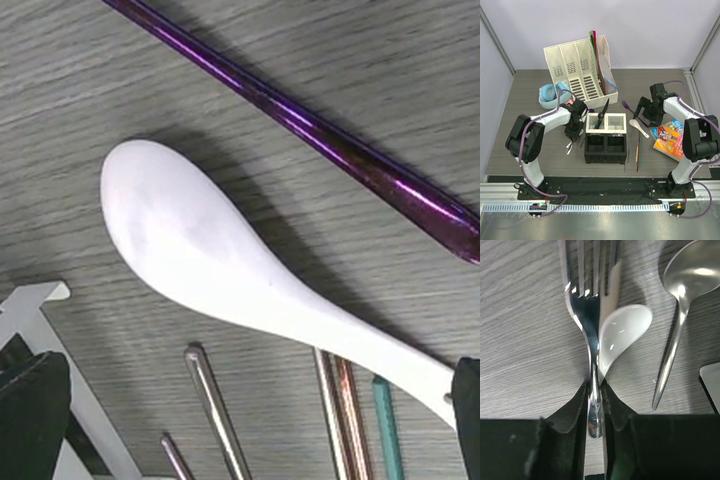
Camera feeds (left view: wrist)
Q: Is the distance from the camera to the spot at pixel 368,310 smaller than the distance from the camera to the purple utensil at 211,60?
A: No.
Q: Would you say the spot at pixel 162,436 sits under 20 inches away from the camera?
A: Yes.
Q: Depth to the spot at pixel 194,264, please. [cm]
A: ~17.5 centimeters.
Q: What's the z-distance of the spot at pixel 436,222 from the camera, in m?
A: ~0.160 meters.
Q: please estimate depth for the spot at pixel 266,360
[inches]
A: ~8.3 inches.
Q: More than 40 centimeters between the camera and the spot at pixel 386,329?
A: No.
